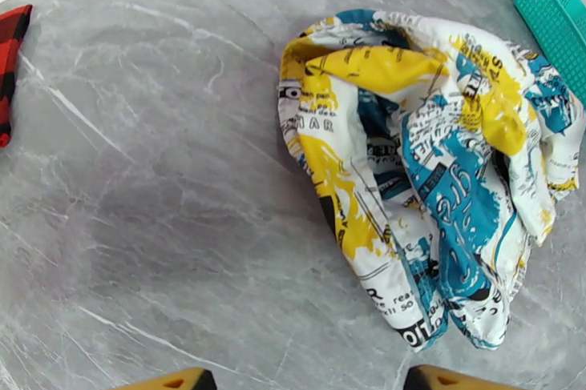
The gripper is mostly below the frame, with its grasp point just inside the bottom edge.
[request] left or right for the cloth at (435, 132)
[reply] From what I can see, right.
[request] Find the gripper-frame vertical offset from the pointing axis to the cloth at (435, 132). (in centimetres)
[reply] It's 4.6 centimetres up.
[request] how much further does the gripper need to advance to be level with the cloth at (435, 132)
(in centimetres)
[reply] 11.8 centimetres or so.
